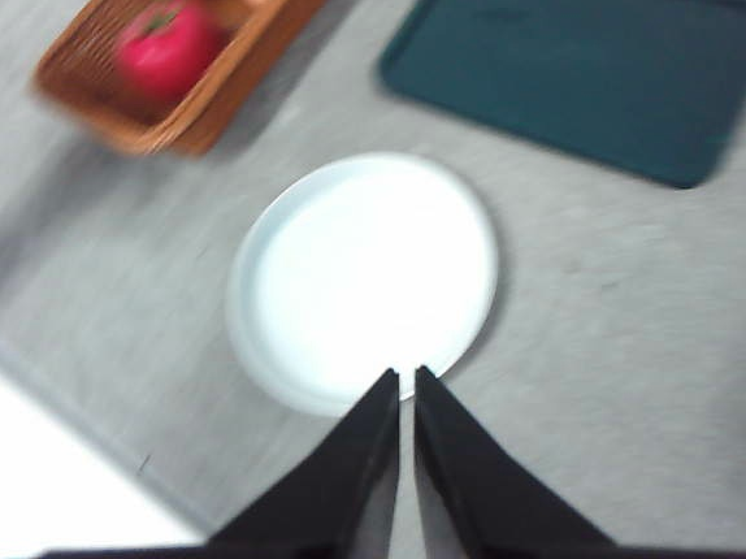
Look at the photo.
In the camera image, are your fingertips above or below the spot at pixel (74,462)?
above
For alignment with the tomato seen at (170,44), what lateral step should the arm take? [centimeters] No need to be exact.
left by 19 cm
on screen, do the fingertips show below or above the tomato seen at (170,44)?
below
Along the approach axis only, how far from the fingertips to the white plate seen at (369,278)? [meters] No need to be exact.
0.27 m
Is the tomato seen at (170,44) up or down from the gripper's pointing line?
up
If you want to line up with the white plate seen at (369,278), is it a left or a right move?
left
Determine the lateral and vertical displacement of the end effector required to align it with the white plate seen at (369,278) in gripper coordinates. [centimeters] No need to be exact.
left by 2 cm; down by 10 cm
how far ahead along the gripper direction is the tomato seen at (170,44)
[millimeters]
402 mm
